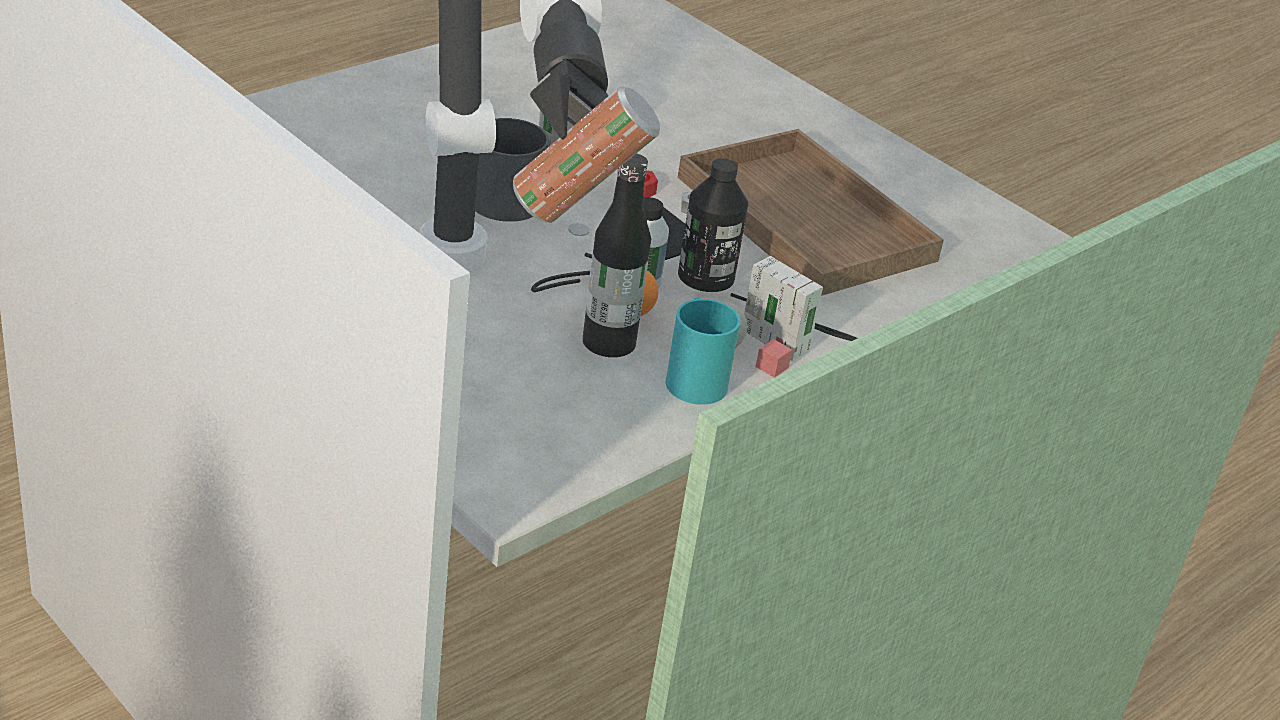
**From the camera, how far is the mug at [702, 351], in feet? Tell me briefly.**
The mug at [702, 351] sits about 6.1ft away.

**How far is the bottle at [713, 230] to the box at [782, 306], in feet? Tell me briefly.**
Best guess: 0.4ft.

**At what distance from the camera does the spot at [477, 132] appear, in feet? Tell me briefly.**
That's 6.4ft.

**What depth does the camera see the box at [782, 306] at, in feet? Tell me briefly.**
About 6.5ft from the camera.

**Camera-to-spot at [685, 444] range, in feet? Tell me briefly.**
Estimated at 6.1ft.

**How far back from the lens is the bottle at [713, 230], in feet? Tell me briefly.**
Its depth is about 6.7ft.

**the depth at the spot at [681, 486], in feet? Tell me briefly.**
That's 9.5ft.

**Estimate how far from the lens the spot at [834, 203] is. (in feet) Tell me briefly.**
Approximately 7.5ft.

